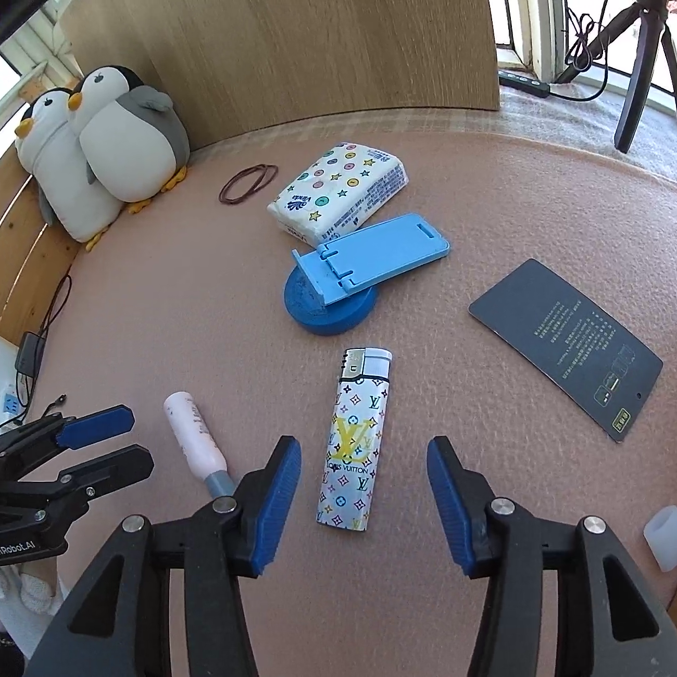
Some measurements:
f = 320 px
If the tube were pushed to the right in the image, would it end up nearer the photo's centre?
yes
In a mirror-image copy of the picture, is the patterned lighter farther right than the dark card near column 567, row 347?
yes
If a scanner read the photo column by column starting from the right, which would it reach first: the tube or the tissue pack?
the tissue pack
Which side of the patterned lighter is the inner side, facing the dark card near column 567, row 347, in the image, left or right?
right
